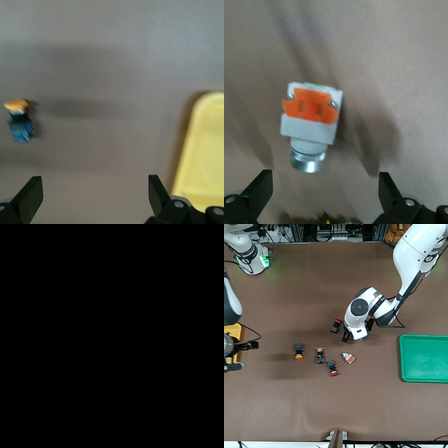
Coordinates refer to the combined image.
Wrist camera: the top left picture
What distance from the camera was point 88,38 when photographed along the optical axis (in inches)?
12.24

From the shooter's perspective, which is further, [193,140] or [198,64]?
[193,140]

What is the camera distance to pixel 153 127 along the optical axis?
361 mm

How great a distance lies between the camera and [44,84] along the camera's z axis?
0.342 meters

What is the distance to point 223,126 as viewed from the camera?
352 millimetres

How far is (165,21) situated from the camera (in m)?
0.297

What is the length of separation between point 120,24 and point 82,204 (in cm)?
40.8

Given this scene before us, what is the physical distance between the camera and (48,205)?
446 mm

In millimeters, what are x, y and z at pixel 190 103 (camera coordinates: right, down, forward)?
(146, -16, 341)

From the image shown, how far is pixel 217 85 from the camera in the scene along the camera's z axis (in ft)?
1.074

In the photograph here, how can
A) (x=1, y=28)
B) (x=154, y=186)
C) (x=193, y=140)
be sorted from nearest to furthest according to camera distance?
(x=154, y=186) → (x=1, y=28) → (x=193, y=140)

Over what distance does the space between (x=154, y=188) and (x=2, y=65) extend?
0.345 meters

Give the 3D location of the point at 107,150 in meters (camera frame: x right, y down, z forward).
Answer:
(-0.009, 0.083, 0.385)

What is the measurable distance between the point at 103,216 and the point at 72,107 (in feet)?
0.958

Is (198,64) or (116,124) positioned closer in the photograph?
(198,64)

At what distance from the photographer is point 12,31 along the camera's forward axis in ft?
1.026

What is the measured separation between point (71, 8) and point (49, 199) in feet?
1.382

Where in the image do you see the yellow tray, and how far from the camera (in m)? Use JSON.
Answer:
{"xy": [218, 149], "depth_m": 0.369}
